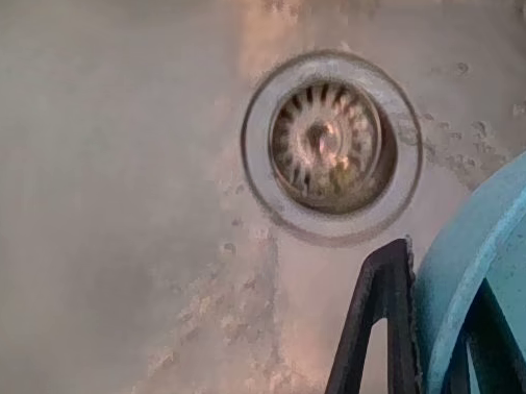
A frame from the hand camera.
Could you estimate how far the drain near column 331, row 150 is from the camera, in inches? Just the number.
16.6

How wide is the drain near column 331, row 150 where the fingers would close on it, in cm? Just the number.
11.4

